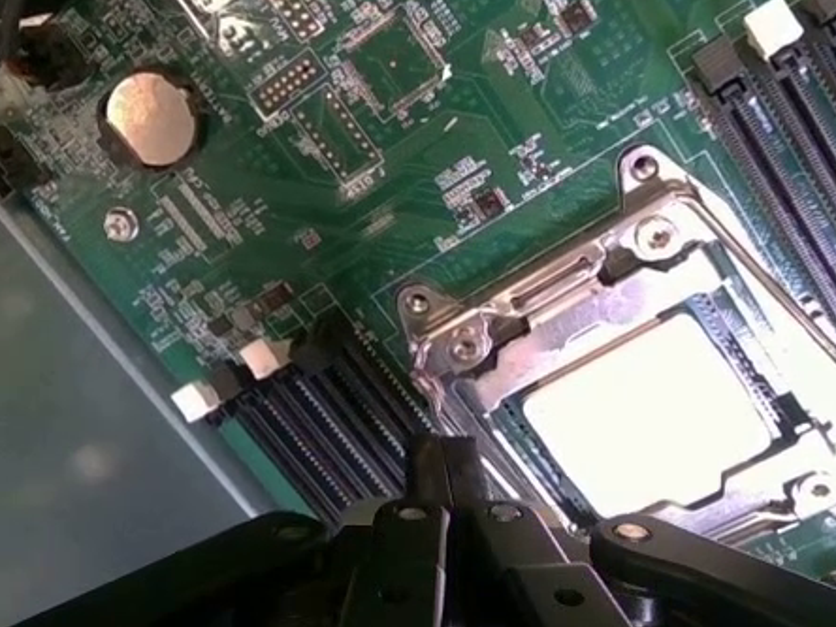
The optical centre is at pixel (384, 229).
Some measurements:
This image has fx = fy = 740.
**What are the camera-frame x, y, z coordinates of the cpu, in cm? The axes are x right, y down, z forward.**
5.7, 3.7, 15.9

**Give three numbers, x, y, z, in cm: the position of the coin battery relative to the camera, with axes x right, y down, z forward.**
-5.0, -2.3, 15.7

